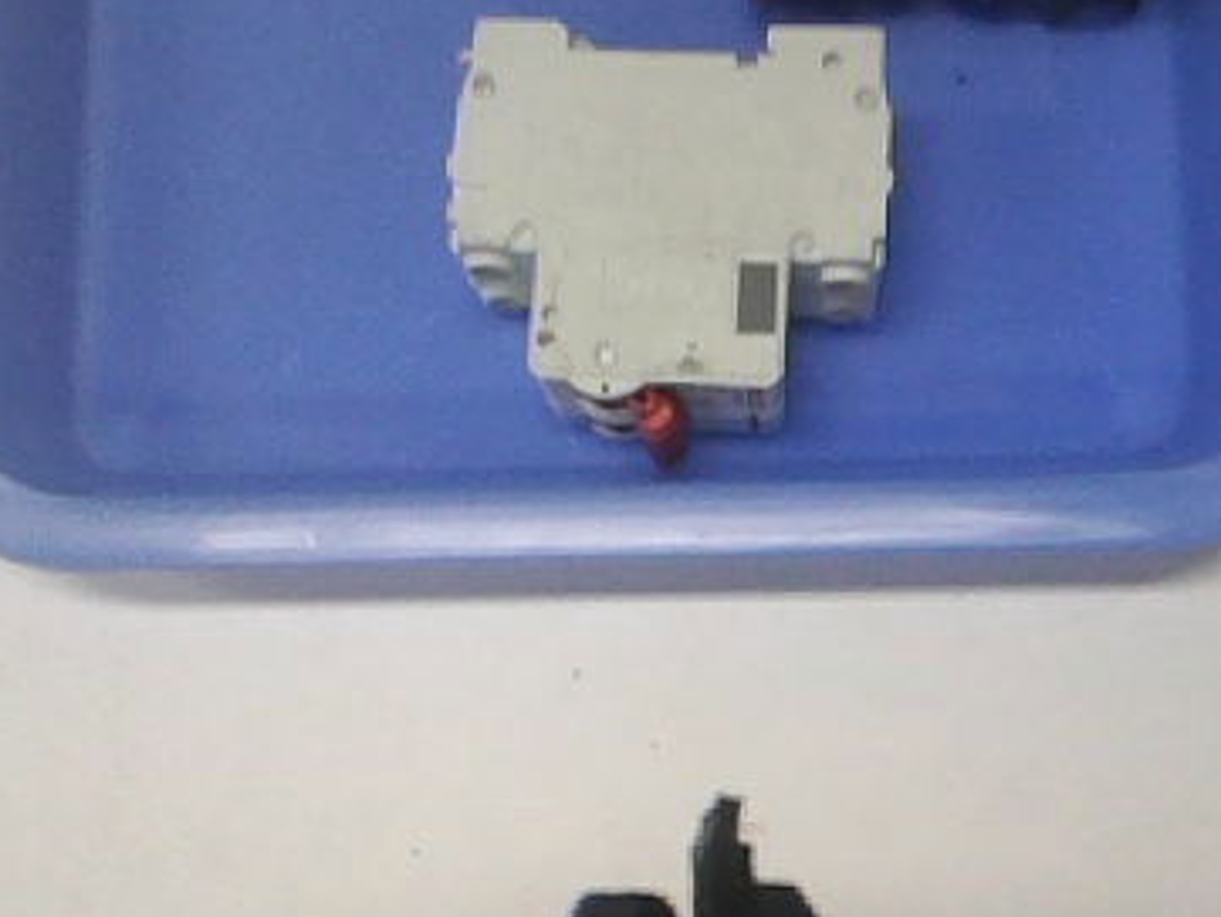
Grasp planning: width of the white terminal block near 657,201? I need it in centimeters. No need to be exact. 8 cm, roughly.
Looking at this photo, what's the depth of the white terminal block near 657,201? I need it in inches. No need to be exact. Estimated at 11 in.
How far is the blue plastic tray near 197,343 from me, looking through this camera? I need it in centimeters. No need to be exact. Roughly 33 cm from the viewpoint.
